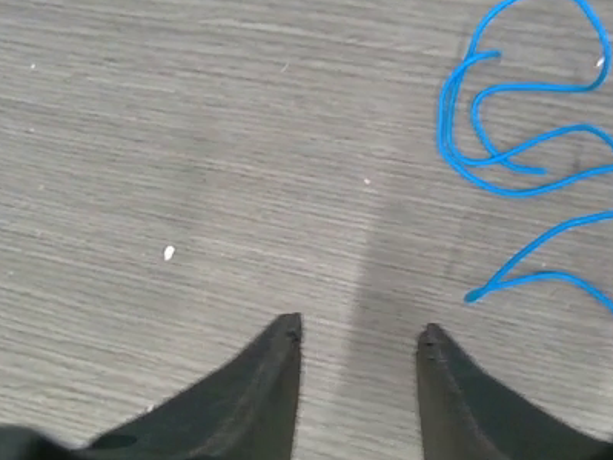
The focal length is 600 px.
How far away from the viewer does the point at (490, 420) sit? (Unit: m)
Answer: 0.082 meters
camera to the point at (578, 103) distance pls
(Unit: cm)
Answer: 20.2 centimeters
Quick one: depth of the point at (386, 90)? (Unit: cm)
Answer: 22.0 centimeters
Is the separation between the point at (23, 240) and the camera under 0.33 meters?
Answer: yes
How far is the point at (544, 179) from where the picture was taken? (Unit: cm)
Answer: 20.4 centimeters
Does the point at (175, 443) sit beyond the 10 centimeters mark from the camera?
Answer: no
